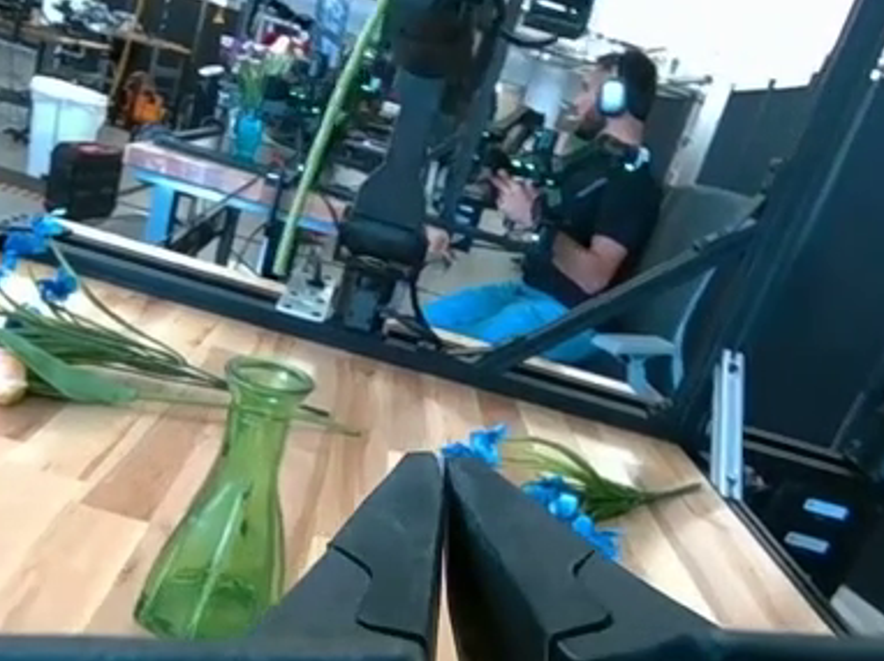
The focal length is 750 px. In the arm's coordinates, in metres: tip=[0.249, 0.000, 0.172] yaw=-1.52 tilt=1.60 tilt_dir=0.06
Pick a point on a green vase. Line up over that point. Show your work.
Green vase: at (216, 583)
Where the gripper would land: below the picture
Error right in the picture ≈ -0.041 m
Error up in the picture ≈ 0.177 m
Picture right, in the arm's axes = (cos(yaw), sin(yaw)) = (cos(-1.52), sin(-1.52)) = (0.051, -0.999)
Picture up, in the arm's axes = (-sin(yaw), cos(yaw)) = (0.999, 0.051)
Move = error right × picture right + error up × picture up = -0.041 × (0.051, -0.999) + 0.177 × (0.999, 0.051) = (0.175, 0.050) m
Goal = tip + move = (0.249, 0.000) + (0.175, 0.050) = (0.424, 0.050) m
Distance to move = √(0.175² + 0.050²) = 0.182 m
Lined up to begin with (within 0.02 m)? 0.182 ≥ 0.02, so no
